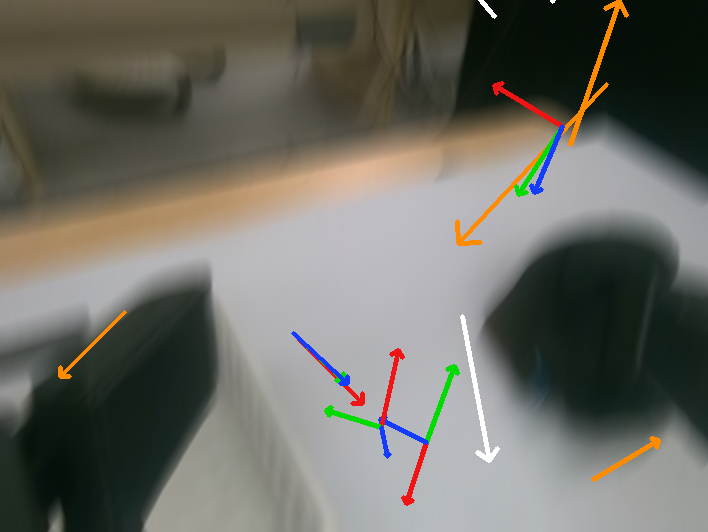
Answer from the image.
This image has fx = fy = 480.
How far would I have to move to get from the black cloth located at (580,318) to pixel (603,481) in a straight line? Approx. 4 inches
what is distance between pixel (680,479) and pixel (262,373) Approx. 11 inches
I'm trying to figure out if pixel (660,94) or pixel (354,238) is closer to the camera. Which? Pixel (354,238)
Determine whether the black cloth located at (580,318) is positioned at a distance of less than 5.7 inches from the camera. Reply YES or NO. NO
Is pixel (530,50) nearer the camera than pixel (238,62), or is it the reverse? Pixel (530,50)
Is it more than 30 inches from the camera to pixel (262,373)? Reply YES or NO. NO
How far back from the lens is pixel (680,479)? Approx. 12 inches
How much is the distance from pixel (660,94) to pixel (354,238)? Approx. 32 inches
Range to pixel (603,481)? Approx. 12 inches
